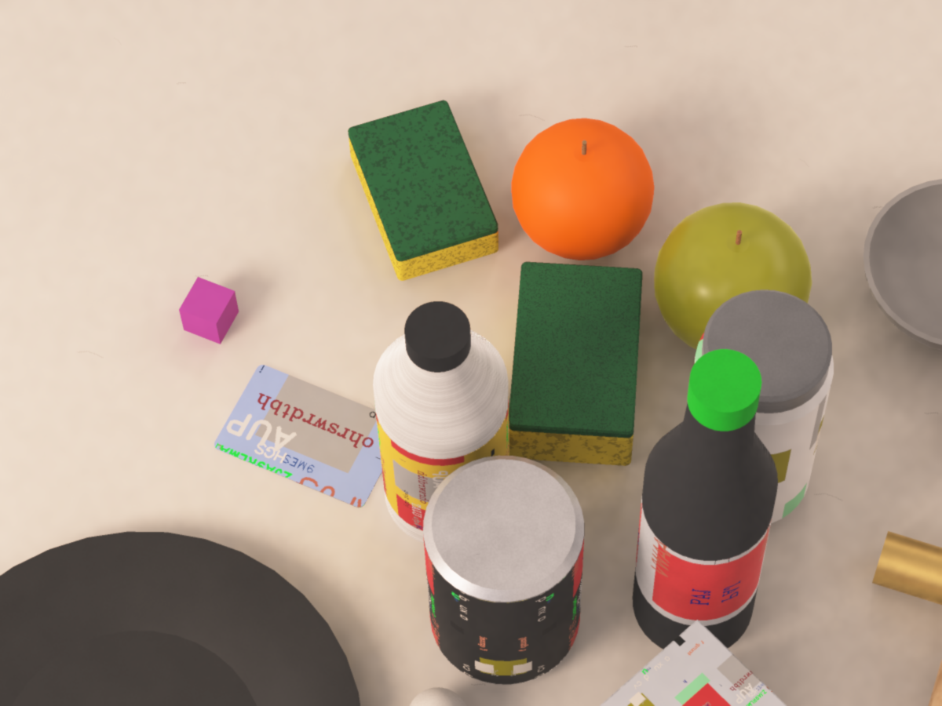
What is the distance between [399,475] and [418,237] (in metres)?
0.163

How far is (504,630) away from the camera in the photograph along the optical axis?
116.6 cm

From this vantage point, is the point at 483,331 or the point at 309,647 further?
the point at 483,331

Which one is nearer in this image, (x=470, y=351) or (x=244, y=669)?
(x=470, y=351)

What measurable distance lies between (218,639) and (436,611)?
0.387 feet

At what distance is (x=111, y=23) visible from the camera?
1.428 meters

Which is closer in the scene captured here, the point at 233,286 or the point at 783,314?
the point at 783,314

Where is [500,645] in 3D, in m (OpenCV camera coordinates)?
(0.014, 0.137, 1.182)

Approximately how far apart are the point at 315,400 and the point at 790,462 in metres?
0.256

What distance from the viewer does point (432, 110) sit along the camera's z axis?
136.3 cm

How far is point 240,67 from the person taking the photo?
141.2 centimetres

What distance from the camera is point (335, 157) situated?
4.533 feet

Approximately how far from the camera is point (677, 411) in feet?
4.271

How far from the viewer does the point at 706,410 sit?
1045 millimetres

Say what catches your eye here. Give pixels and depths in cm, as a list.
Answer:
- sponge (575, 363): 127.3 cm
- card (305, 435): 129.8 cm

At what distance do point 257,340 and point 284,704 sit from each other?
0.209 meters

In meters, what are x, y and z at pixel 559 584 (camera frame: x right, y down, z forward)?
(0.040, 0.105, 1.144)

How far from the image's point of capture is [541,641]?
1.188 metres
